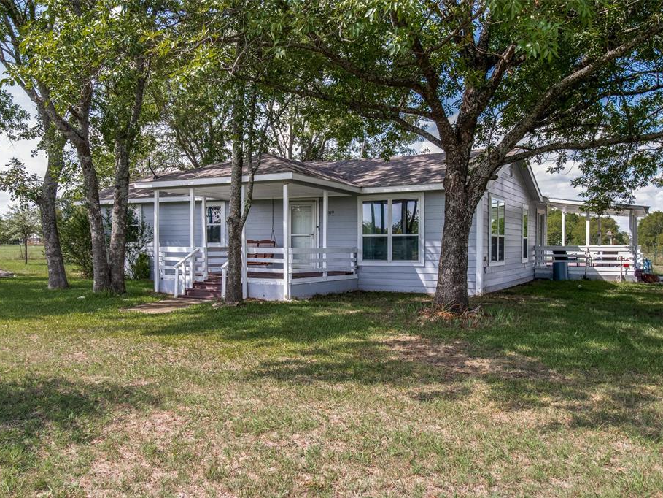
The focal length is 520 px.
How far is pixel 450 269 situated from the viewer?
29.9ft

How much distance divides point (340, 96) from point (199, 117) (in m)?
5.19

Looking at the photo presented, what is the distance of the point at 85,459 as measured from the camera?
3.35 meters

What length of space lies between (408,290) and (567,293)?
4.06 metres

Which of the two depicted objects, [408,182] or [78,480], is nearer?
[78,480]

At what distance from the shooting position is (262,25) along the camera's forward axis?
261 inches

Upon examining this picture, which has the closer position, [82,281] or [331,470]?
[331,470]

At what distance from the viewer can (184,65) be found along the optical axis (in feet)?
25.1

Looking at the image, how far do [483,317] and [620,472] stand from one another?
5.54 meters

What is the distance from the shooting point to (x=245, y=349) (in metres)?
6.61

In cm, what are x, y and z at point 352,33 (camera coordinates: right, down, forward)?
(23, -241, 578)

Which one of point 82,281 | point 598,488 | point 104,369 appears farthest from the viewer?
point 82,281

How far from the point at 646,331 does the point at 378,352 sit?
438 cm

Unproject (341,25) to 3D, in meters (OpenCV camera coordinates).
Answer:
(0.13, -2.92, 6.74)

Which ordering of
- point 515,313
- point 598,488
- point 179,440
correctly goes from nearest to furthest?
1. point 598,488
2. point 179,440
3. point 515,313

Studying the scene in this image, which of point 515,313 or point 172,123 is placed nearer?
point 515,313

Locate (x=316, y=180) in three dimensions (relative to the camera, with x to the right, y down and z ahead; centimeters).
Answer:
(-35, -152, 1152)

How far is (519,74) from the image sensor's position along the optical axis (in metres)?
9.99

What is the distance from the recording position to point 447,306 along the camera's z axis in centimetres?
901

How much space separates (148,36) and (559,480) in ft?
22.1

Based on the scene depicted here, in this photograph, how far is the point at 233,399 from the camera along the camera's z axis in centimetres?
462

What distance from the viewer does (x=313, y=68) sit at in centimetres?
947

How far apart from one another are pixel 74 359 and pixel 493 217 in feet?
35.8
